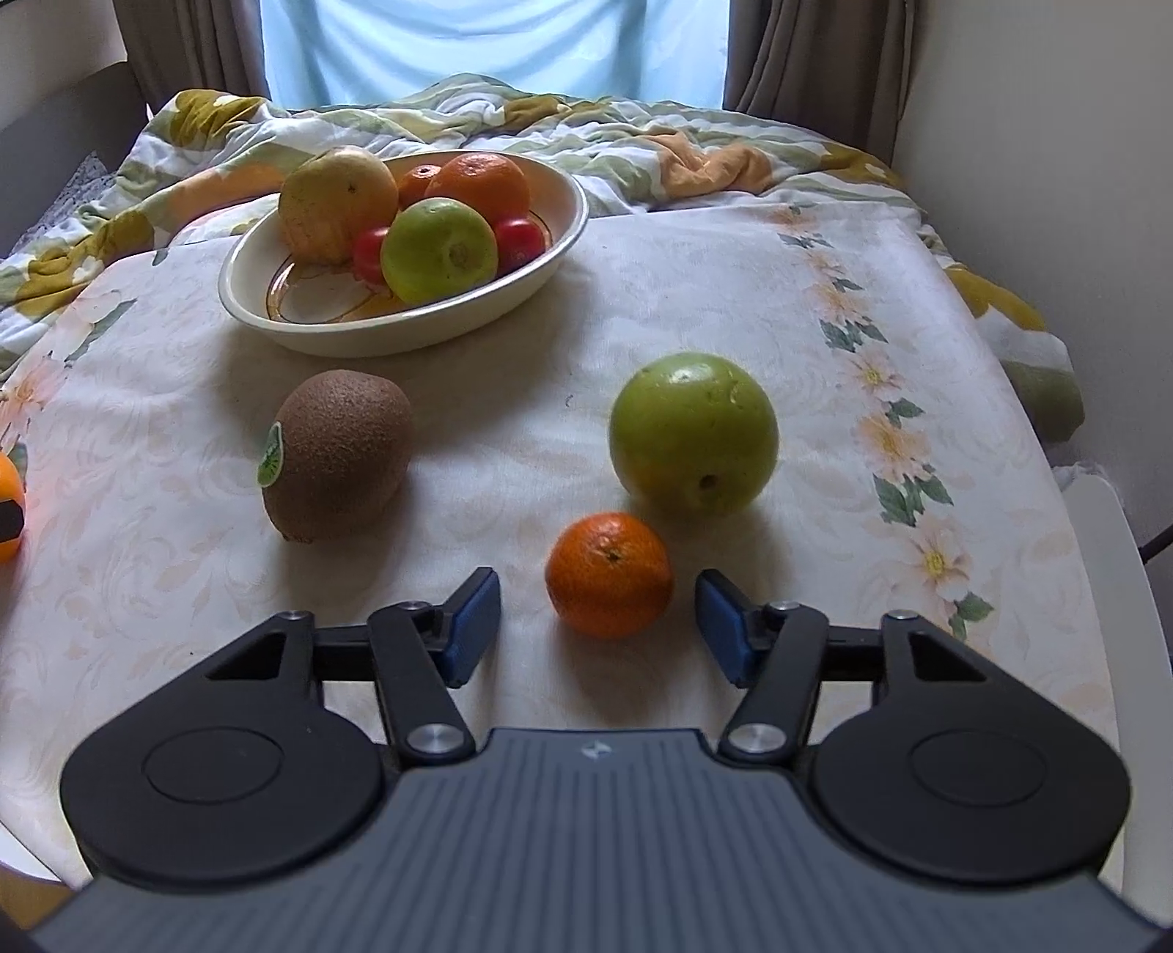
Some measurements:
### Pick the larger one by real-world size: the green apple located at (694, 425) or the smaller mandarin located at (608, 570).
The green apple.

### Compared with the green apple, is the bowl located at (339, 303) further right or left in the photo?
Left.

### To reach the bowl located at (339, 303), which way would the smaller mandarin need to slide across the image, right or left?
Left.

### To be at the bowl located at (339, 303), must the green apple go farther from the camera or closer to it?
Farther.

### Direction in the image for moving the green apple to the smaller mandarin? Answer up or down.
Down.

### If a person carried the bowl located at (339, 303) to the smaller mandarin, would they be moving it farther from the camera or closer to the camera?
Closer.

